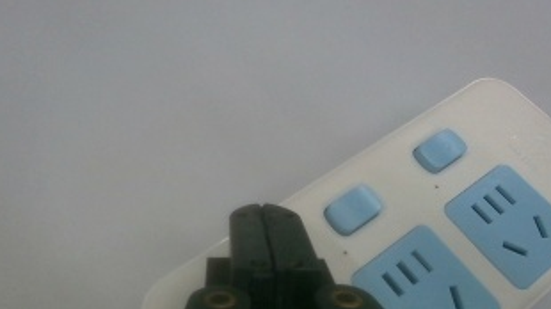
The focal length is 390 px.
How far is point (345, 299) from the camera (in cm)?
7.3
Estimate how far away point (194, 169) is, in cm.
16.4
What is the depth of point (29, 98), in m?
0.17
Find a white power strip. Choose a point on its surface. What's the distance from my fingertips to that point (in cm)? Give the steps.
Where the fingertips would meet: pixel (257, 233), depth ≈ 11.2 cm
White power strip: pixel (454, 221), depth ≈ 12.6 cm
Ahead = object depth - fingertip depth = 12.6 - 11.2 = 1.4 cm
Right of the fingertips ≈ 6.6 cm
Down from the fingertips ≈ -0.3 cm
Straight-line distance = √(ahead² + right² + down²) = √(1.4² + 6.6² + (-0.3)²) = 6.8 cm
